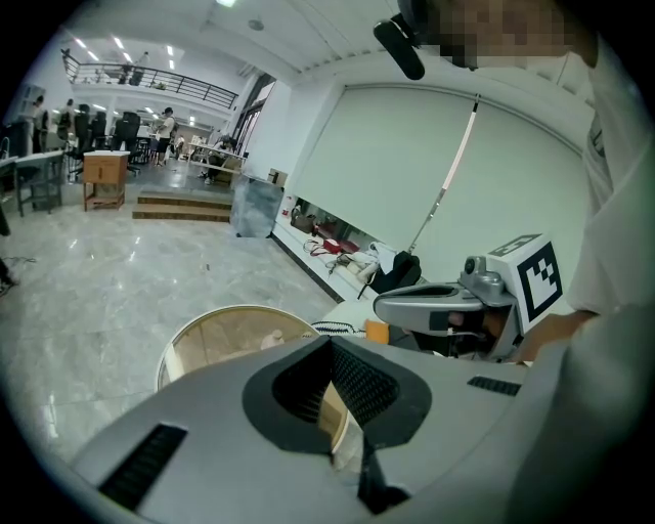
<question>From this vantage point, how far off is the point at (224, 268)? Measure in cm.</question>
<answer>129 cm</answer>
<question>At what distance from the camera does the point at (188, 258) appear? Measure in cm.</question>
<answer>116 cm</answer>
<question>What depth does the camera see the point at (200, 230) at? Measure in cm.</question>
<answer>161 cm</answer>
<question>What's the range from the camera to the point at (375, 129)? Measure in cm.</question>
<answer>139 cm</answer>
